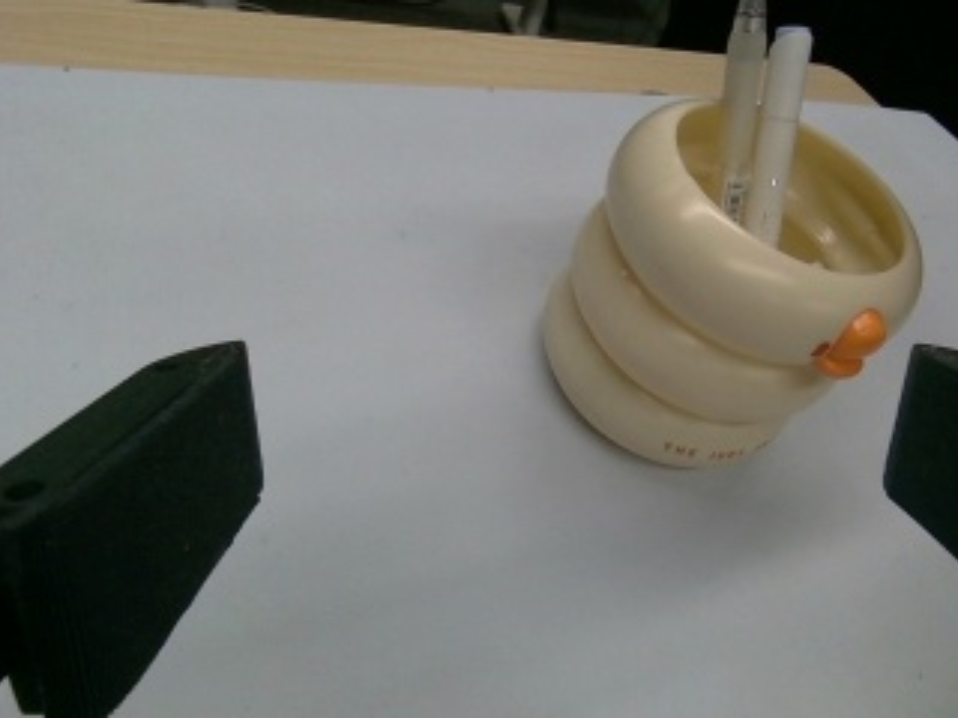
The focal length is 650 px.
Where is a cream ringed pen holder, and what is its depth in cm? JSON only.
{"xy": [708, 324], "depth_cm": 18.1}
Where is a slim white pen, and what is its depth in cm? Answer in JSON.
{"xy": [791, 46], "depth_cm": 19.0}
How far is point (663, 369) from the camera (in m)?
0.199
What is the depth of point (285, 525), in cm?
18.9
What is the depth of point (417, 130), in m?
0.320
